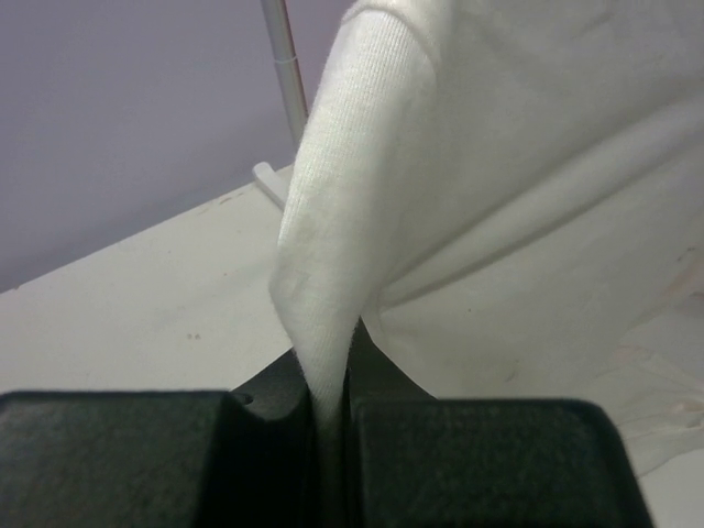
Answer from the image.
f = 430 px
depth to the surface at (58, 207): 61.9 centimetres
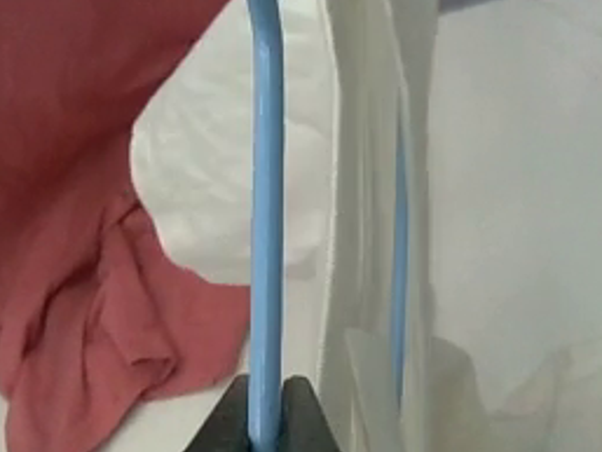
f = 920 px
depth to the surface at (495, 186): 69.1 centimetres
